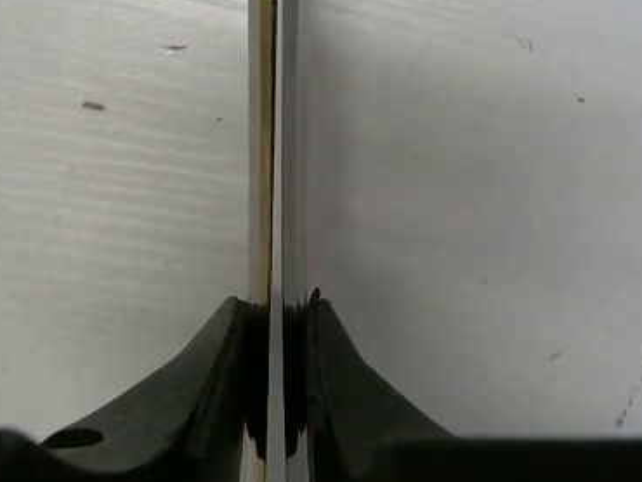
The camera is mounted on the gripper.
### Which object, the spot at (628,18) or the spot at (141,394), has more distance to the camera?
The spot at (628,18)

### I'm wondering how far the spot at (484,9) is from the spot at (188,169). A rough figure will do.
Around 7 cm

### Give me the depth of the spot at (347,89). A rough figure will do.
Around 14 cm

